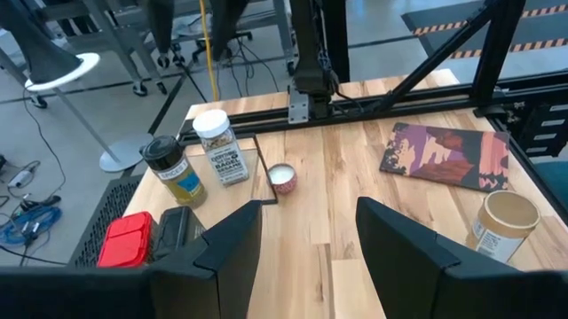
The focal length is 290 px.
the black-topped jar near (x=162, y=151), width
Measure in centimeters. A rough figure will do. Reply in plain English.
The physical width of the black-topped jar near (x=162, y=151) comes out to 4 cm.
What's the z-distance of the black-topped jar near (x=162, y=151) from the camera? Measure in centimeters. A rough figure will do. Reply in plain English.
The black-topped jar near (x=162, y=151) lies at roughly 35 cm from the camera.
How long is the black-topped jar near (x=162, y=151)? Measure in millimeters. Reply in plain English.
The maximum extent of the black-topped jar near (x=162, y=151) is roughly 110 mm.
